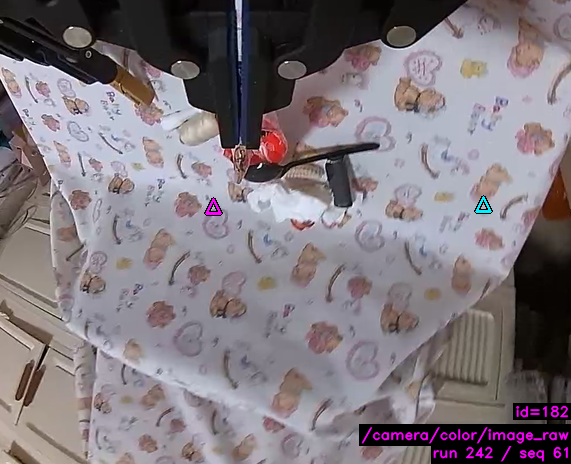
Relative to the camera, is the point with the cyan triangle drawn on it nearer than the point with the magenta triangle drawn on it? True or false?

true

